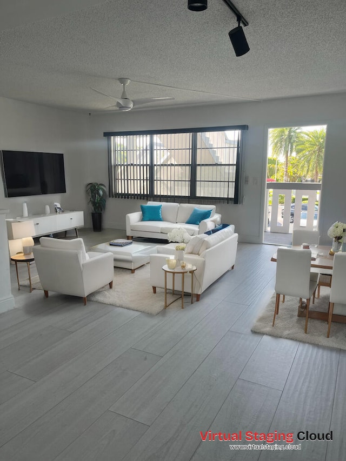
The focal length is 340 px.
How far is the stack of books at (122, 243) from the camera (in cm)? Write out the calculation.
Endpoints: (109, 242), (131, 243)
True size ≈ 37.6 cm
Size in pixels = √((131 − 109)² + (243 − 242)²) = 22 px
Depth = focal length × true size ÷ size in pixels = 340 × 37.6 ÷ 22 = 581.1 cm
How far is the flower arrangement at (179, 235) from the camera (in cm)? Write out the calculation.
Endpoints: (167, 236), (190, 236)
True size ≈ 28.0 cm
Size in pixels = 190 − 167 = 23 px
Depth = focal length × true size ÷ size in pixels = 340 × 28.0 ÷ 23 = 413.9 cm
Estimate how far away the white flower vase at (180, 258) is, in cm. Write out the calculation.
Endpoints: (179, 250), (179, 267)
True size ≈ 20.2 cm
Size in pixels = 267 − 250 = 17 px
Depth = focal length × true size ÷ size in pixels = 340 × 20.2 ÷ 17 = 404.0 cm
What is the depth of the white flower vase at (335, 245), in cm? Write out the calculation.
Endpoints: (337, 239), (333, 255)
True size ≈ 19.1 cm
Size in pixels = √((337 − 333)² + (255 − 239)²) = 16 px
Depth = focal length × true size ÷ size in pixels = 340 × 19.1 ÷ 16 = 405.9 cm
